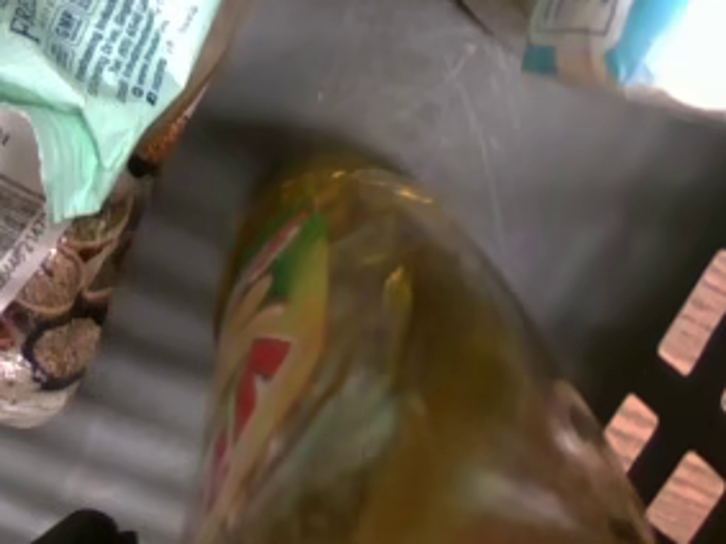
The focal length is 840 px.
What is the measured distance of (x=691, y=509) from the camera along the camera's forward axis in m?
0.156

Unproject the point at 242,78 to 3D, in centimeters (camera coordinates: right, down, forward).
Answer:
(-2.5, -4.0, 17.3)

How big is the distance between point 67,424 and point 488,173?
112mm

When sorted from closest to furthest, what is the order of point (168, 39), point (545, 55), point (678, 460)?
point (545, 55)
point (168, 39)
point (678, 460)

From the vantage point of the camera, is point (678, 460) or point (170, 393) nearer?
point (678, 460)

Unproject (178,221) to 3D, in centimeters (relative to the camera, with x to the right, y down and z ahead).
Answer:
(-4.0, -1.1, 18.1)

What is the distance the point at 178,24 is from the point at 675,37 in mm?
76

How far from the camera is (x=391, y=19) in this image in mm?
172

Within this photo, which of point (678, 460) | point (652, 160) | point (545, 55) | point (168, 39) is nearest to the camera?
point (545, 55)

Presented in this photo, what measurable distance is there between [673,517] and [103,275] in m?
0.121

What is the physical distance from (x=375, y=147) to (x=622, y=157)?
0.055m

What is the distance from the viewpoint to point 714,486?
0.503 ft

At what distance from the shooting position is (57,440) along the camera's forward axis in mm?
194

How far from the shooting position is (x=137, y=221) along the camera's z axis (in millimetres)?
168

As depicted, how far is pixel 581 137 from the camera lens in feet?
0.597

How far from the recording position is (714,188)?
0.590 ft

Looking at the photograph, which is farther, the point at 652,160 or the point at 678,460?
the point at 652,160

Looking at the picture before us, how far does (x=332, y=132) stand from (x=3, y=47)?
8.3cm

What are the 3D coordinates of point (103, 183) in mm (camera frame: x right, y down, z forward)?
(-38, -13, 122)

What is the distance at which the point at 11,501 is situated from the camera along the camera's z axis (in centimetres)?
19.7

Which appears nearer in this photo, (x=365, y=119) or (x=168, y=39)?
(x=168, y=39)

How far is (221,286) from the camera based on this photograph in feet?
0.603
